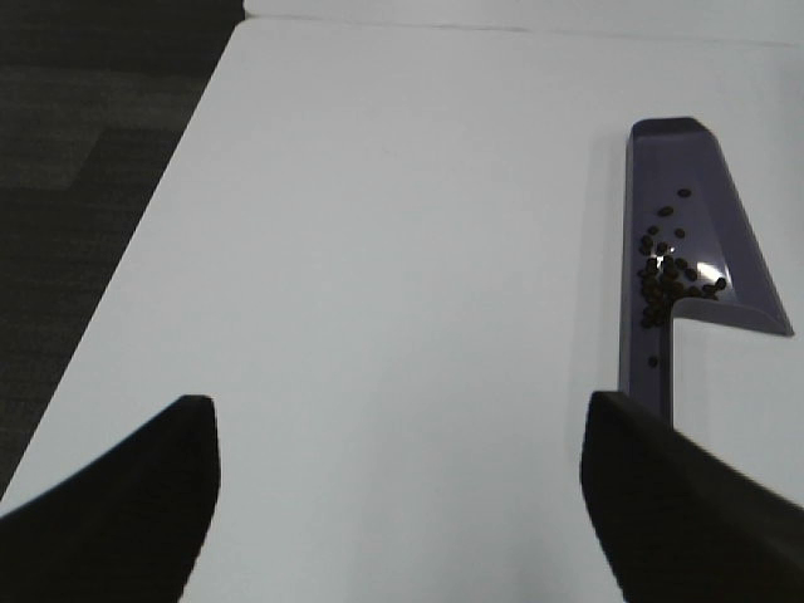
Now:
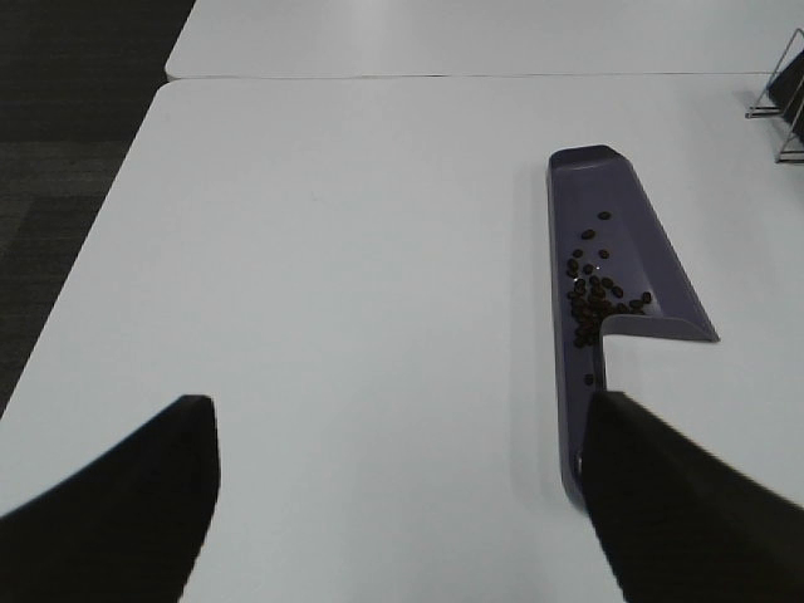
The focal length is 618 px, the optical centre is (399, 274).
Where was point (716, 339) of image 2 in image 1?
[790, 333]
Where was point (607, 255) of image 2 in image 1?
[683, 235]
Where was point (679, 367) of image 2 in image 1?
[748, 357]
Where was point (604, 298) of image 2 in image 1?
[677, 279]
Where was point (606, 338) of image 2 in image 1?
[676, 321]
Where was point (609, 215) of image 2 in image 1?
[690, 192]
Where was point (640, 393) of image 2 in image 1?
[704, 380]
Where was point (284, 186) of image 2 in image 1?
[355, 137]
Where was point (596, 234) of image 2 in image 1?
[673, 211]
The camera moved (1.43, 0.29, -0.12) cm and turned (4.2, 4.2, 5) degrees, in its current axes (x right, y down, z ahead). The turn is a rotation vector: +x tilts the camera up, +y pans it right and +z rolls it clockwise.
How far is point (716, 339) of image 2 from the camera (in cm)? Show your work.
Same point in image 1: (790, 333)
Lens distortion: small
Without the rotation = (790, 333) rotated by (-4.2, -4.2, -5) degrees = (737, 344)
Parallax in x = 737 − 716 = 21 px
Pixels from centre = 737 − 399 = 338 px
Depth = (focal length × move right − pixels from centre × move ahead) ÷ parallax = (618 × 1.43 − 338 × (-0.12)) ÷ 21 = (883.74 − (-40.56)) ÷ 21 = 924.3 ÷ 21 = 44.0 cm
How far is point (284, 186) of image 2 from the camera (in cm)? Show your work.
Same point in image 1: (355, 137)
Lens distortion: small
Without the rotation = (355, 137) rotated by (-4.2, -4.2, -5) degrees = (300, 189)
Parallax in x = 300 − 284 = 16 px
Pixels from centre = 300 − 399 = -99 px
Depth = (focal length × move right − pixels from centre × move ahead) ÷ parallax = (618 × 1.43 − (-99) × (-0.12)) ÷ 16 = (883.74 − 11.88) ÷ 16 = 871.86 ÷ 16 = 54.5 cm
